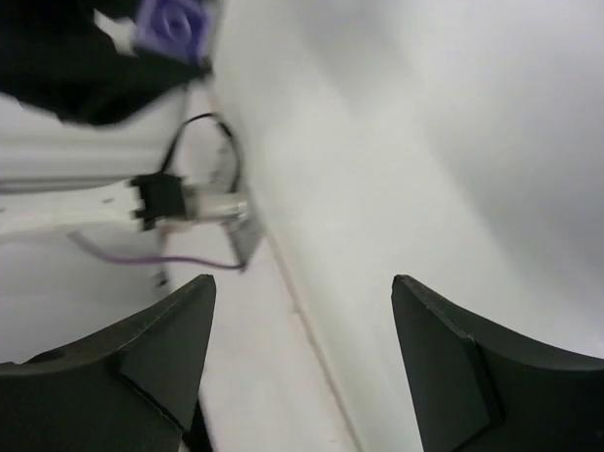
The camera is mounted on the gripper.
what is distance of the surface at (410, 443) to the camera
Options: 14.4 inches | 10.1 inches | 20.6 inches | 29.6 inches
14.4 inches
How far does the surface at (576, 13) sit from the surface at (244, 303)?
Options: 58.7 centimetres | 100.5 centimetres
58.7 centimetres
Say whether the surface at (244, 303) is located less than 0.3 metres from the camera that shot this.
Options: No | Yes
No
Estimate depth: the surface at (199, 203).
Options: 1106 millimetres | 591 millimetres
591 millimetres
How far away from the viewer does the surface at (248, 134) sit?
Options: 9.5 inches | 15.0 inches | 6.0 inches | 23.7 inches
23.7 inches
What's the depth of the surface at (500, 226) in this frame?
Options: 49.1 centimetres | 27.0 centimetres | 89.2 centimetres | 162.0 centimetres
27.0 centimetres
